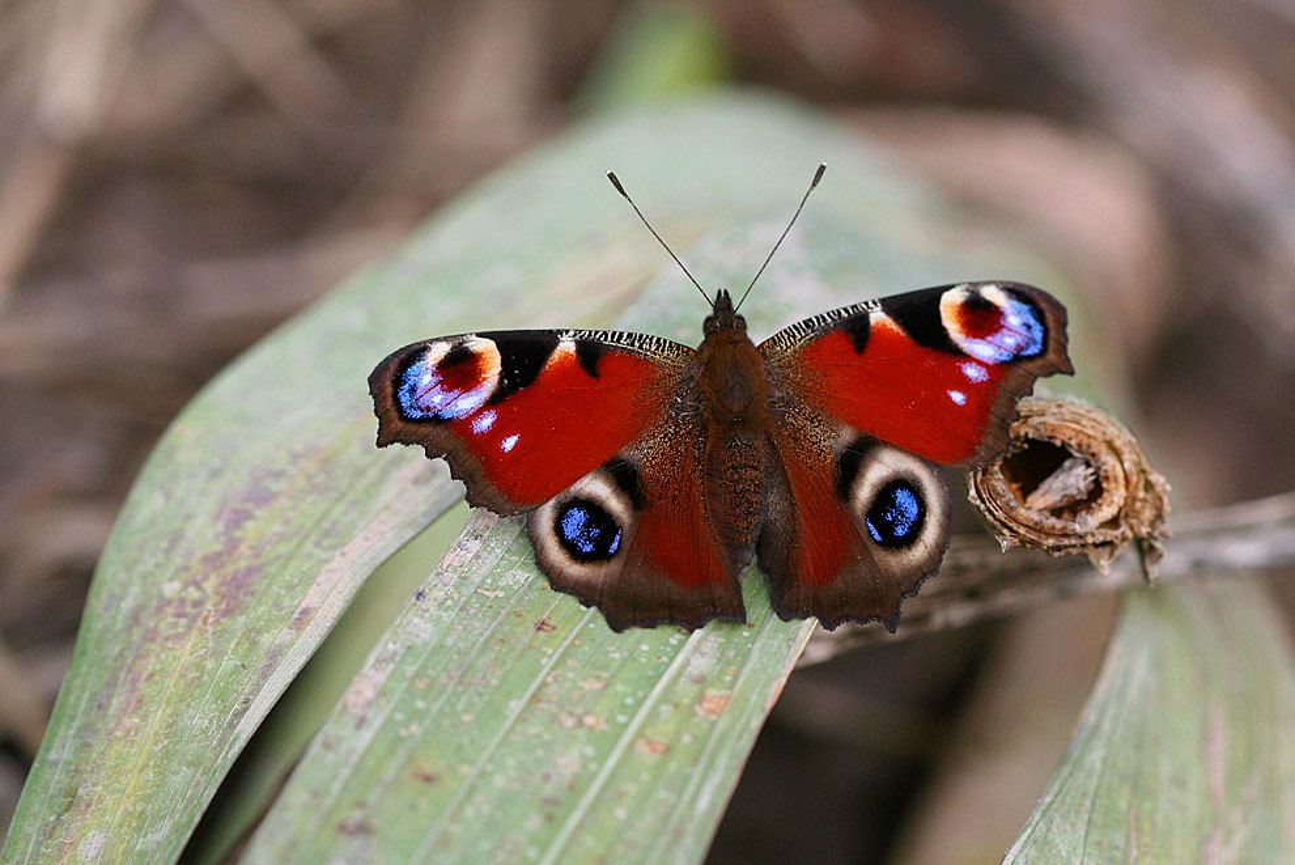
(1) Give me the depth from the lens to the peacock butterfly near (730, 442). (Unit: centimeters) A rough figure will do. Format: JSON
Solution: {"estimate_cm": 11}
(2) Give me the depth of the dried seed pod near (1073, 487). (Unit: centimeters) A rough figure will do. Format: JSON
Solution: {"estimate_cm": 11}
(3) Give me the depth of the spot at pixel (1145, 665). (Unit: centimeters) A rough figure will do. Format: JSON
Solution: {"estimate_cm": 11}
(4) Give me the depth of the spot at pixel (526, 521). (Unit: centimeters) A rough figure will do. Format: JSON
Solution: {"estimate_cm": 11}
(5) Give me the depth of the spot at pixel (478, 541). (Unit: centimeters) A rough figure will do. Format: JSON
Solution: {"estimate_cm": 10}
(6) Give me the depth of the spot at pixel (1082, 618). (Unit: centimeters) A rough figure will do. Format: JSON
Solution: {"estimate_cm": 16}
